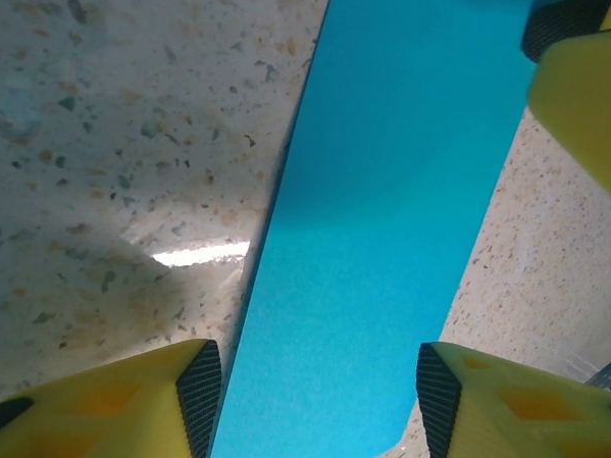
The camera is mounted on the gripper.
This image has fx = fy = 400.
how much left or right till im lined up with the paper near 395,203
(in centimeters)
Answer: right 2.4 cm
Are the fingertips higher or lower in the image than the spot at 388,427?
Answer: higher
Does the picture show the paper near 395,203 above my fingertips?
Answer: yes
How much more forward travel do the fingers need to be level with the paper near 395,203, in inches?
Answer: 1.9 in
